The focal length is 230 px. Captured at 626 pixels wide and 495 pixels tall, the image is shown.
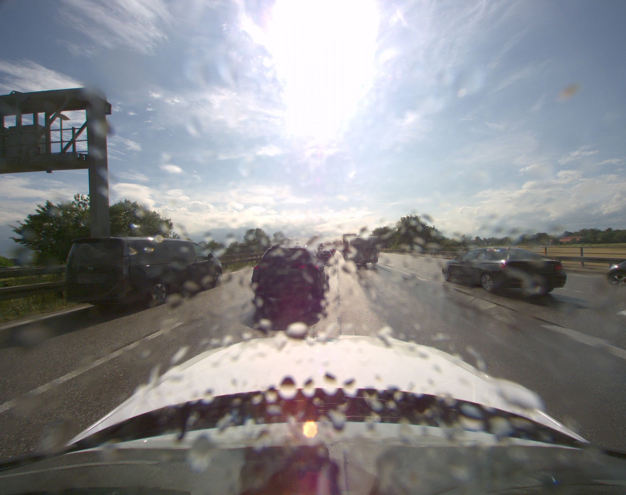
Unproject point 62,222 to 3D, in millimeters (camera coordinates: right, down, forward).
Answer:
(-32363, -2885, 29749)

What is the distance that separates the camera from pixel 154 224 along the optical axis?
40.9 meters

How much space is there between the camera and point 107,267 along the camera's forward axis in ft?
18.3

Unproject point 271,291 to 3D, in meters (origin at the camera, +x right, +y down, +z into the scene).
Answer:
(-1.08, 1.05, 5.50)

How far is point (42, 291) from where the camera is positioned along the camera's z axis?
6.37 m

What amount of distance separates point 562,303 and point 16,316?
1334 cm

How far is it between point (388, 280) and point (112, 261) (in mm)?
9437

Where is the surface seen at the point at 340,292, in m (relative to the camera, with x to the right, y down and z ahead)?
(0.75, 1.53, 7.75)

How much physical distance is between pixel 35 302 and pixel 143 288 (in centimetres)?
299

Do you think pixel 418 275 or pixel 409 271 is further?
pixel 409 271

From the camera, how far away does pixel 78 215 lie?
33.2 meters

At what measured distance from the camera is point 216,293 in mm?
8329

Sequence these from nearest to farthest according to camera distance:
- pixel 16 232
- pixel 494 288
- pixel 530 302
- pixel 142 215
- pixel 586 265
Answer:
pixel 530 302, pixel 494 288, pixel 586 265, pixel 16 232, pixel 142 215

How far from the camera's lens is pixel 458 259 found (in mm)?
8925

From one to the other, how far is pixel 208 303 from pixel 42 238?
37866 millimetres

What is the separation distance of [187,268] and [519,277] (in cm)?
1004

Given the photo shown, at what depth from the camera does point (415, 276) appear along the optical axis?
11651 millimetres

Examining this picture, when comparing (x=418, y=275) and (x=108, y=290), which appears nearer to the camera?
(x=108, y=290)

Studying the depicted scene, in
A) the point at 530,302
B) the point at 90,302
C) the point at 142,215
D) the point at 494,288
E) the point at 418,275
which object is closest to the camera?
the point at 90,302

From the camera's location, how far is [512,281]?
6520 millimetres

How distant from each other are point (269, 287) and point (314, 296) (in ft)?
3.58

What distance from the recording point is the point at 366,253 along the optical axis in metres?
17.5

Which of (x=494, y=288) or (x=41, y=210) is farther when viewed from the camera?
(x=41, y=210)
